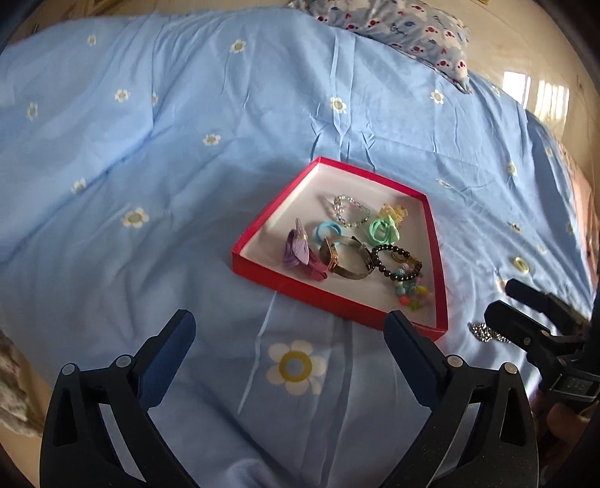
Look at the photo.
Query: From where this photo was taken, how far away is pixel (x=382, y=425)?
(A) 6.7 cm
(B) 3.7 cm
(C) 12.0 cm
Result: C
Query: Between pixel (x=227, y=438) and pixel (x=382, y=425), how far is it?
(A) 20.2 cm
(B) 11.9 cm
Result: B
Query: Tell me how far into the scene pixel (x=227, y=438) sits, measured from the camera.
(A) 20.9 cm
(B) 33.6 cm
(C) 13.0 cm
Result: C
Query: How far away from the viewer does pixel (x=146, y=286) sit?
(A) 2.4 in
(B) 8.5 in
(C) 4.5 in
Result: B
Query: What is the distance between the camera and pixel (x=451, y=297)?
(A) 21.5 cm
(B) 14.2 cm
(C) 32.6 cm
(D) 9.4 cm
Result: A
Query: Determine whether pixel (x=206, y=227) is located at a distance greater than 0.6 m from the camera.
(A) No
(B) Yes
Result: A
